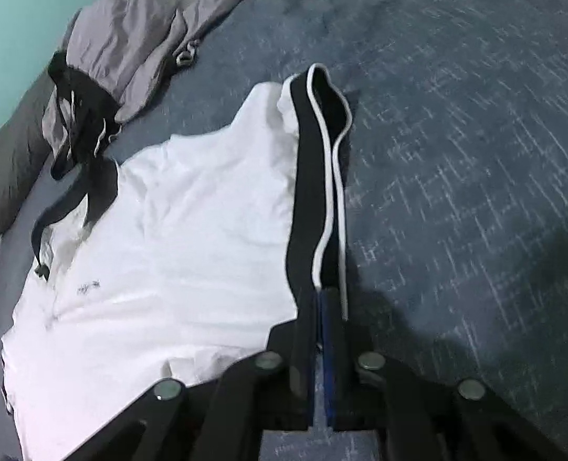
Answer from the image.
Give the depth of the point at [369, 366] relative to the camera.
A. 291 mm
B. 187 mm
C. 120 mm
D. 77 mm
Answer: D
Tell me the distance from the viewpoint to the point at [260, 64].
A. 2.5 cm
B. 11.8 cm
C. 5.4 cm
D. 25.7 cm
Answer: D
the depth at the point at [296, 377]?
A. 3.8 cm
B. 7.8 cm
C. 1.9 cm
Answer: B
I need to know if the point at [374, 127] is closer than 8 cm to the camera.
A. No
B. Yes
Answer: A
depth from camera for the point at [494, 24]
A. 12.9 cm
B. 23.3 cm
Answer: A
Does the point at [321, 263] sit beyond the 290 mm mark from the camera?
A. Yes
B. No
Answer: B
